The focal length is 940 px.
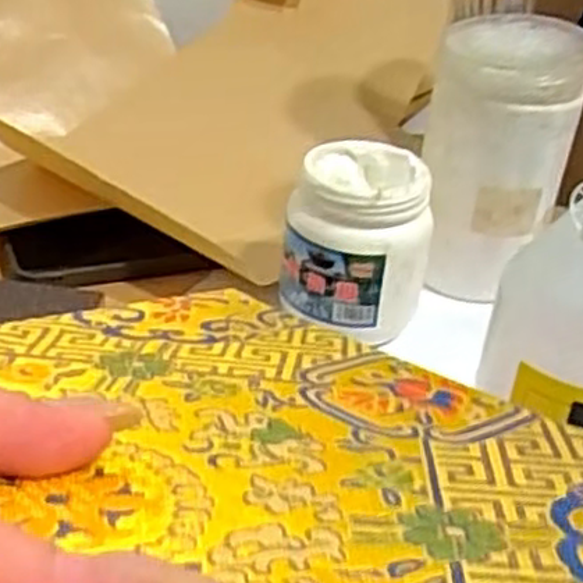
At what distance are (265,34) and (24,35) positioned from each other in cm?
17.3

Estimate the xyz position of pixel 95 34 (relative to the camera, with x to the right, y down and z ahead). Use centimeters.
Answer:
(-13.9, -18.3, 67.4)

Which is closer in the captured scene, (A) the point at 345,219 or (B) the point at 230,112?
(A) the point at 345,219

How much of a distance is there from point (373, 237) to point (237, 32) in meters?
0.293

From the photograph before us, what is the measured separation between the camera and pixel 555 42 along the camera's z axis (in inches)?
20.30

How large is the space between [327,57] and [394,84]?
5.4 centimetres

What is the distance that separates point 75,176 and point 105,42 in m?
0.164

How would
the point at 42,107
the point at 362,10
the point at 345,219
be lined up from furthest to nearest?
the point at 362,10 > the point at 42,107 > the point at 345,219

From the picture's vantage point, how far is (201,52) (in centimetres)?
68.9

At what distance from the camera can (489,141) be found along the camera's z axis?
1.668 feet

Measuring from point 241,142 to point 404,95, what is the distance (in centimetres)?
12.7

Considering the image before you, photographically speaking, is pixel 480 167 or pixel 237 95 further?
pixel 237 95

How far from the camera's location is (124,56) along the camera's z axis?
67.5cm

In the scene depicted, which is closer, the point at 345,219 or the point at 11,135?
the point at 345,219

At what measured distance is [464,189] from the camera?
528mm

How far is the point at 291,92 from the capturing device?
69.6 centimetres

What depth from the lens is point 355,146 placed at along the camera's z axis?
1.675ft

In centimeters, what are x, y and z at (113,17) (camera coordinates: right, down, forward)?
(-12.9, -19.8, 68.5)

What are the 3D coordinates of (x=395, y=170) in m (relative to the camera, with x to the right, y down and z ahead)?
(0.056, -0.065, 0.508)

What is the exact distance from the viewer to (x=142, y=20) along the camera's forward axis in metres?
0.693

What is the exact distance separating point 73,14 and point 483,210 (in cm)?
33.3

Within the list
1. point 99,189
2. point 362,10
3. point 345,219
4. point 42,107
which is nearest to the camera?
point 345,219

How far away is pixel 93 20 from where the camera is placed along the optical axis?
2.223 ft
